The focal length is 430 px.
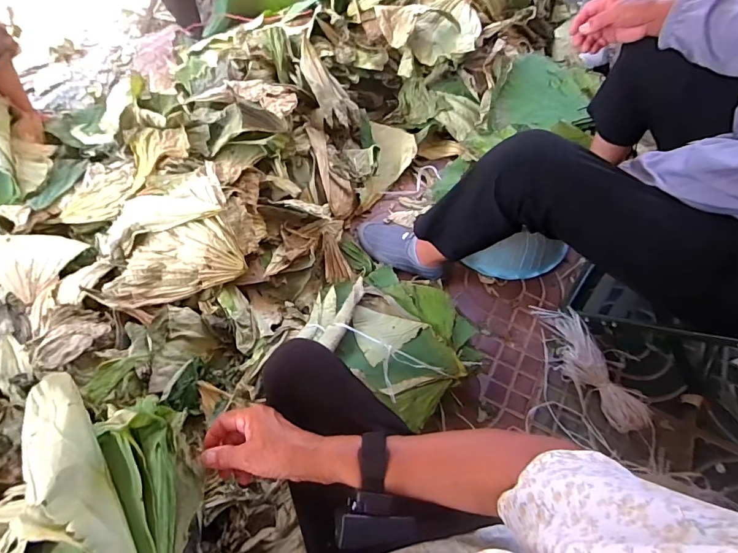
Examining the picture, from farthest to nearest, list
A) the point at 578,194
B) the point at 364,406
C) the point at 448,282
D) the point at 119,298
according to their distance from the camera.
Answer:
the point at 448,282 > the point at 119,298 > the point at 578,194 > the point at 364,406

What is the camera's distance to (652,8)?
77.9 centimetres

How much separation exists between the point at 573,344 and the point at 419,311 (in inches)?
13.96

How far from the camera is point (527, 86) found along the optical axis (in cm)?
128.9

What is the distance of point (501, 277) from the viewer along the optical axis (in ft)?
3.577

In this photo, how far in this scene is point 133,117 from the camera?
1111 millimetres

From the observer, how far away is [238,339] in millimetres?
881

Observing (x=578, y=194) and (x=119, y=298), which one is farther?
(x=119, y=298)

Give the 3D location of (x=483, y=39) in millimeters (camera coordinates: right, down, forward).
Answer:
(327, -681, 1231)

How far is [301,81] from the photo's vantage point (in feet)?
3.828

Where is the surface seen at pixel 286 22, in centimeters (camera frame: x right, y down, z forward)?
(-26.2, -79.9, 133.4)

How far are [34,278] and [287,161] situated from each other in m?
0.643

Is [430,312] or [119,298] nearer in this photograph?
[119,298]

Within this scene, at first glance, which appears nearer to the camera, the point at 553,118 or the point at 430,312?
the point at 430,312

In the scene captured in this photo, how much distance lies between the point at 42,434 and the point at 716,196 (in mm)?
868

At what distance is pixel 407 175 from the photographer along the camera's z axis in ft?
4.171

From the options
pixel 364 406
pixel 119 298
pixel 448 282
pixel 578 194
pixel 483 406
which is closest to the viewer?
pixel 364 406

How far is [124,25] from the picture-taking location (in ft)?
5.454

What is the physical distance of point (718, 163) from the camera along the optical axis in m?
0.569

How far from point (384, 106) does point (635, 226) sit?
949 mm

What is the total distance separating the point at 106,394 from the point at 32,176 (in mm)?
766

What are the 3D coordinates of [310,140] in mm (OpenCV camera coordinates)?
(-159, -364, 1136)

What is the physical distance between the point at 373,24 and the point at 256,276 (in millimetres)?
870
